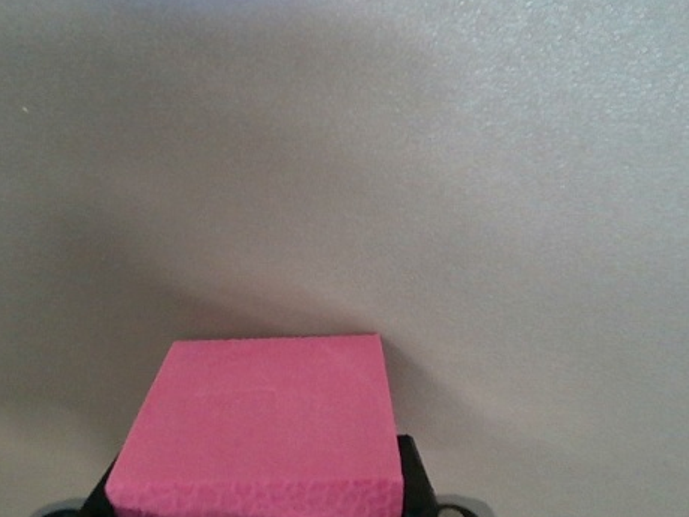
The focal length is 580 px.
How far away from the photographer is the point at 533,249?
0.520 ft

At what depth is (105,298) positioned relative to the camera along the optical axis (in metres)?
0.165

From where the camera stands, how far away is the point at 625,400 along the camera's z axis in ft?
0.575

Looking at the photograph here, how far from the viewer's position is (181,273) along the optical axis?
162 millimetres

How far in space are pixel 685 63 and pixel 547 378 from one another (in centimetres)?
9.0

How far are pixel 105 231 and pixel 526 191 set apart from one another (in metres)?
0.114

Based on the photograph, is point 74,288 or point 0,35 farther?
point 74,288

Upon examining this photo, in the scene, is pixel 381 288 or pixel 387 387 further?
pixel 381 288

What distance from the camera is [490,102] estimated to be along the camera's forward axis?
14.5 cm

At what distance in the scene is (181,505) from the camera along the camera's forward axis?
0.112 meters

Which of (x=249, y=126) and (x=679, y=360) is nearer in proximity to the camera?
(x=249, y=126)

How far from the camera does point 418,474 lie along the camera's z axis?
134 mm

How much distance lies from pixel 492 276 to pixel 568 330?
28 millimetres

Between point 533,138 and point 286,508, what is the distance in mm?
104

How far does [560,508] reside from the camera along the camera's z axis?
0.191 metres

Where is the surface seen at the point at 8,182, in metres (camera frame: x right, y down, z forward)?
(-0.092, -0.021, 0.153)

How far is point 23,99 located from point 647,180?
6.39 inches

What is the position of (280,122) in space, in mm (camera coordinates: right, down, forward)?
(-16, -35, 147)

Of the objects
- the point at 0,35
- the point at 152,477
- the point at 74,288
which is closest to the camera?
the point at 152,477

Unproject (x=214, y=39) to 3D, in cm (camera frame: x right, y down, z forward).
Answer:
(-3.2, -5.4, 13.9)

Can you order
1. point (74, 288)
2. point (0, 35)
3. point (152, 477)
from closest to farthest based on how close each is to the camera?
1. point (152, 477)
2. point (0, 35)
3. point (74, 288)

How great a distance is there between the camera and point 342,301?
6.49 inches

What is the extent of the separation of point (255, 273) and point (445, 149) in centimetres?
6.1
